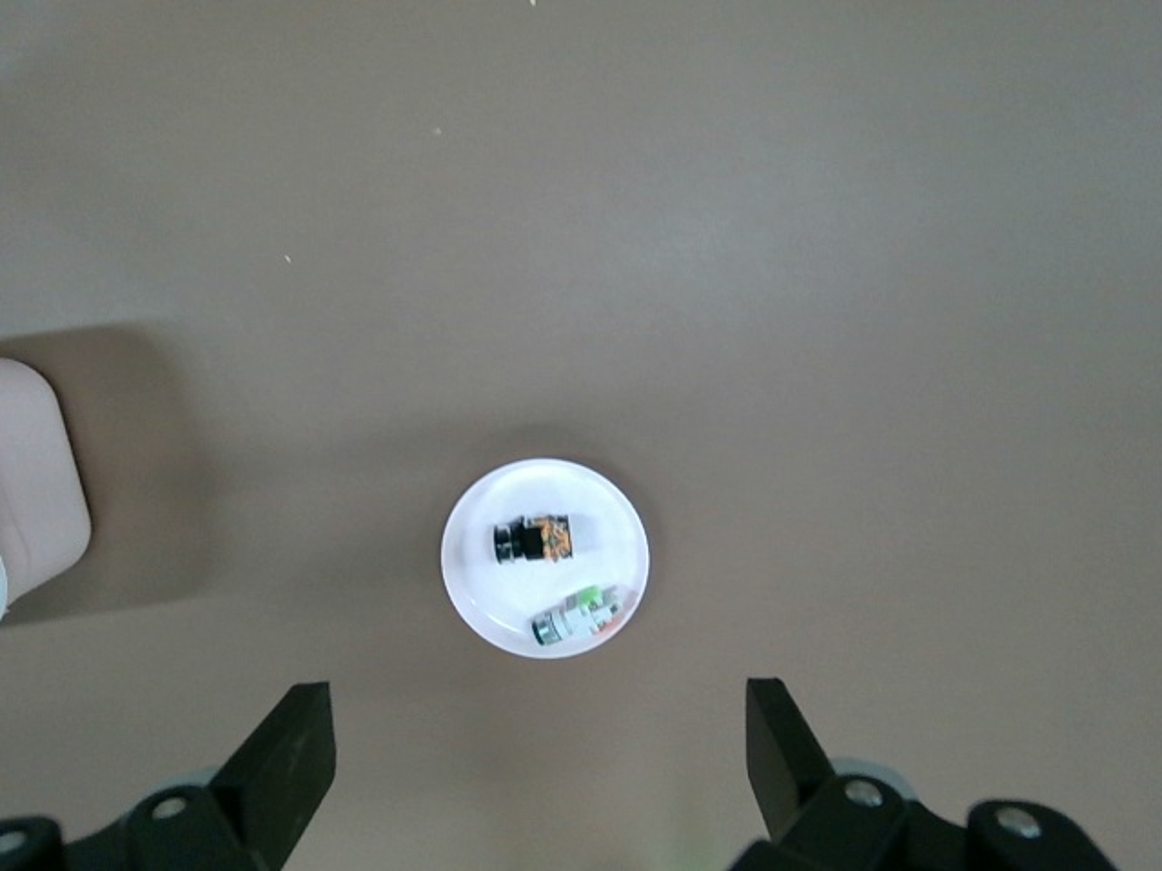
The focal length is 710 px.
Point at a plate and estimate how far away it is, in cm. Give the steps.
Pixel: (498, 599)
Edge pixels: (442, 558), (649, 558)
Span in the image = 649 - 442 = 207 px
Physical span ≈ 18.5 cm
Distance from the camera = focal length × physical span / span in the image = 710 × 18.5 / 207 = 63.5 cm
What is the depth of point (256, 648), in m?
0.660
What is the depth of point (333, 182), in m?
0.593
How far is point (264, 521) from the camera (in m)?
0.640
